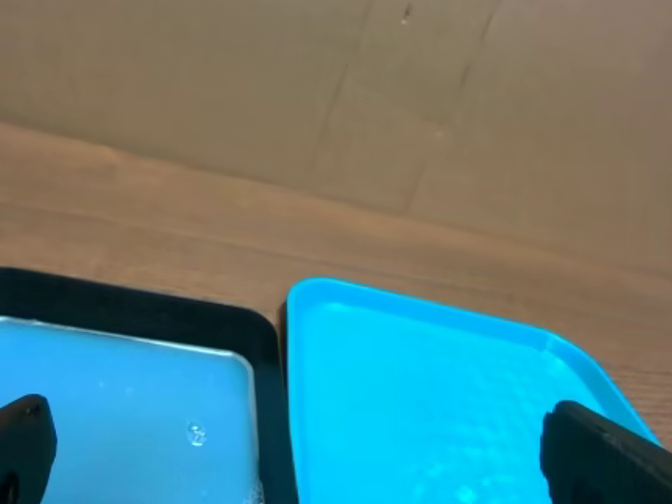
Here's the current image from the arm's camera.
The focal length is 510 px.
1. How far away does the spot at (242, 354) sit from the point where this was shot? Answer in a sentence.
In camera coordinates, the spot at (242, 354) has a depth of 13.2 in.
2. How far away does the spot at (500, 278) sit from the point where this was shot? Answer in a sentence.
In camera coordinates, the spot at (500, 278) has a depth of 24.1 in.
3. How far away does the spot at (539, 500) sit from the point where this was shot? Answer in a sentence.
In camera coordinates, the spot at (539, 500) has a depth of 13.1 in.
4. How far away does the spot at (258, 283) sit from the point where this was shot? Answer in a sentence.
In camera coordinates, the spot at (258, 283) has a depth of 17.0 in.
